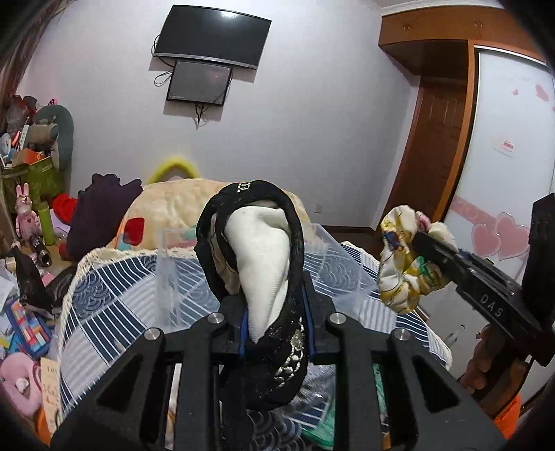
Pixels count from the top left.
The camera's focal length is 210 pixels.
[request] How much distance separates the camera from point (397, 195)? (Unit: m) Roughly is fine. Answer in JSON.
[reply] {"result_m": 2.07}
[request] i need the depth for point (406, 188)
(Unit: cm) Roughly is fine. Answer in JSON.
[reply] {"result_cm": 194}
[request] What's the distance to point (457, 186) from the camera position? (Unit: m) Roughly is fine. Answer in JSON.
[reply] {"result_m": 0.98}
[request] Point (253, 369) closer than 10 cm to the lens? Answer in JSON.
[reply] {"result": true}
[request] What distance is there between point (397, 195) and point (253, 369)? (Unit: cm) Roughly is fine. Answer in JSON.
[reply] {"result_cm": 242}
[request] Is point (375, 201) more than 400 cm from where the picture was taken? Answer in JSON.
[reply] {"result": false}
